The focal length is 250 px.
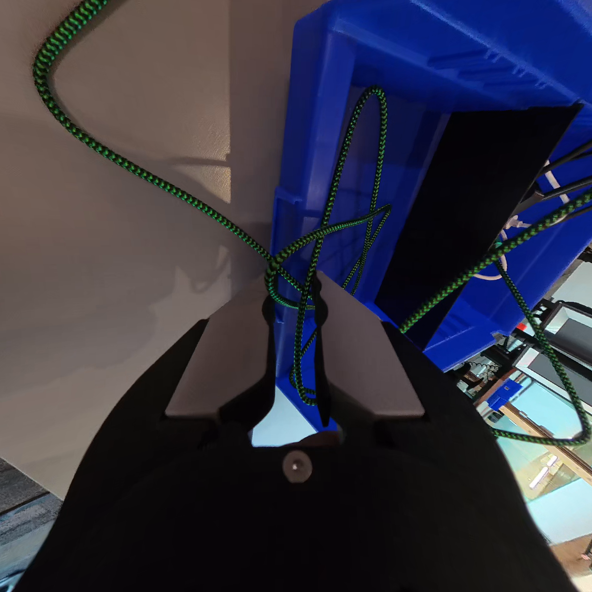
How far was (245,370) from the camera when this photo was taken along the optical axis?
7.5 cm

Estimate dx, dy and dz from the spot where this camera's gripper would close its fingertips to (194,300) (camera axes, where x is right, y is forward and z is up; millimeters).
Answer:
(-72, 25, -18)

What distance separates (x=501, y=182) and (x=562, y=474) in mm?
7759

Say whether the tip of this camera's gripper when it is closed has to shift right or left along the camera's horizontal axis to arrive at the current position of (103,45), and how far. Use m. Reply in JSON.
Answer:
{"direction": "left", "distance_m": 0.073}

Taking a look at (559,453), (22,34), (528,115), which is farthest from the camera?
(559,453)

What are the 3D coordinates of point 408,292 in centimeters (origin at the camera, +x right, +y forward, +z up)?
(11.1, 24.4, 0.3)

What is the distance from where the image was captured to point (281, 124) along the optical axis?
14.2 centimetres

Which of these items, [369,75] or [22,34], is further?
[369,75]

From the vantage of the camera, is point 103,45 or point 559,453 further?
point 559,453

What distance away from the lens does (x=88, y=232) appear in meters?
0.125

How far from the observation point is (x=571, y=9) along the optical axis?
0.225 ft

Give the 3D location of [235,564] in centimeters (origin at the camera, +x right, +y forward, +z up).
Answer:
(-0.9, 3.8, -4.1)

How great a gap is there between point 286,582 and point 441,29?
0.474 feet

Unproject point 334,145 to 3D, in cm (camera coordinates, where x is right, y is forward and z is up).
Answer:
(1.7, 10.9, 6.6)

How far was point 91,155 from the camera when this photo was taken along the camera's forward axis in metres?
0.110

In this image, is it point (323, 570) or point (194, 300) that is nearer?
point (323, 570)

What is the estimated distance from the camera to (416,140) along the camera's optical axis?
0.628ft

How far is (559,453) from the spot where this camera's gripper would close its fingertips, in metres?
6.548

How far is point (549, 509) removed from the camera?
4.917m

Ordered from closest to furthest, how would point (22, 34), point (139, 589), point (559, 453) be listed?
point (139, 589) → point (22, 34) → point (559, 453)

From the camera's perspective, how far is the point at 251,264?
0.606ft

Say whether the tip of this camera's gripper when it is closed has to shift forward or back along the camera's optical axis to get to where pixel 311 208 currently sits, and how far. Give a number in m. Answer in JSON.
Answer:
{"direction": "back", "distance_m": 0.033}

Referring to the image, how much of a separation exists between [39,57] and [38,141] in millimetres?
29

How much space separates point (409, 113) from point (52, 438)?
349 millimetres

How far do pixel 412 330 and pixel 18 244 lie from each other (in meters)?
0.283

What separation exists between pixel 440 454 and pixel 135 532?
0.199ft

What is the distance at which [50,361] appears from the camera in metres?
0.151
